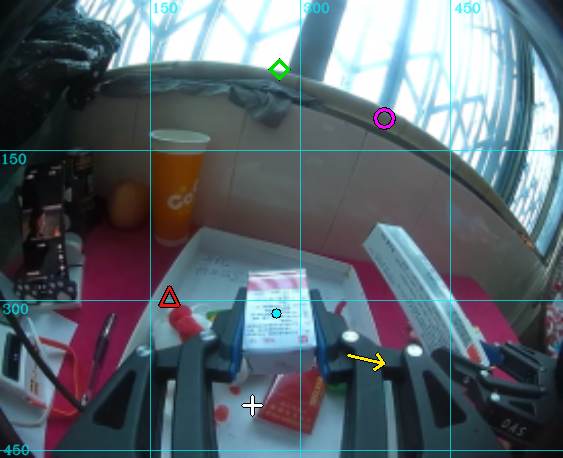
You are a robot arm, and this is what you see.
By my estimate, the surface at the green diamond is 16 inches from the camera.
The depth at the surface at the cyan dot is 4 inches.
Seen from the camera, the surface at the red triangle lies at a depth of 9 inches.
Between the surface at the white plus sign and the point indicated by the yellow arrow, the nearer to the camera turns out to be the point indicated by the yellow arrow.
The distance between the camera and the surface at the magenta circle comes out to 13 inches.
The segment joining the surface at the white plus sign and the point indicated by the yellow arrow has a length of 6 inches.
